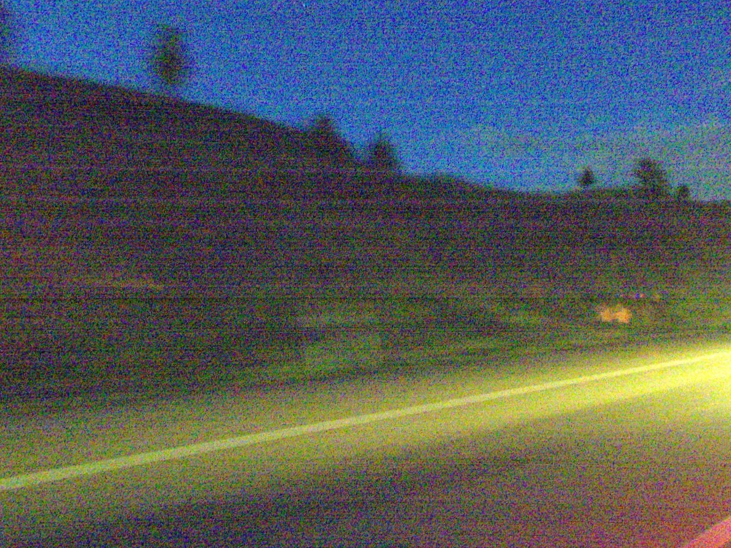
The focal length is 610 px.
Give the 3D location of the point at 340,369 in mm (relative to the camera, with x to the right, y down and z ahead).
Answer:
(-438, 1645, 10957)

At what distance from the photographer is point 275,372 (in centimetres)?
967

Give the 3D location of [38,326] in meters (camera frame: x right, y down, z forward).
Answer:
(-6.02, 0.93, 11.45)

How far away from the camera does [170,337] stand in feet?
41.3

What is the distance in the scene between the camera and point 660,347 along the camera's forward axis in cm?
1415

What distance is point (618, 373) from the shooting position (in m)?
10.2

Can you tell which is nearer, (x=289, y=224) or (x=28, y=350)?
(x=28, y=350)

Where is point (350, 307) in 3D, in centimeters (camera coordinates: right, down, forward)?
(-39, 90, 1669)

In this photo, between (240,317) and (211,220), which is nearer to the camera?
(240,317)

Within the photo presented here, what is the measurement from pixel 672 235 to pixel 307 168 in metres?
27.1

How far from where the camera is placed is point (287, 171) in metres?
23.7

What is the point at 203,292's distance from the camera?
14.5 metres

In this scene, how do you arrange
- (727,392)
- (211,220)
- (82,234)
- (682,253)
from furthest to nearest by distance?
1. (682,253)
2. (211,220)
3. (82,234)
4. (727,392)

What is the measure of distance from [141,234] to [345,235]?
7.19 meters

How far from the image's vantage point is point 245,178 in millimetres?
21818

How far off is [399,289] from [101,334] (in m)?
8.76

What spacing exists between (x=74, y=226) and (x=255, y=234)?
17.0ft

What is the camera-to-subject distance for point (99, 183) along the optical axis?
1753cm

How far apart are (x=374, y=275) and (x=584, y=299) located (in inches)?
379

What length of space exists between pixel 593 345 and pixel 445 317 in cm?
470

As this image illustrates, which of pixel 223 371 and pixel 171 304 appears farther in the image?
pixel 171 304

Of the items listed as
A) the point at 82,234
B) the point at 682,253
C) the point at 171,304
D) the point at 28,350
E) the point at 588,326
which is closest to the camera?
the point at 28,350

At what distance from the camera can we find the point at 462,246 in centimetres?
2313
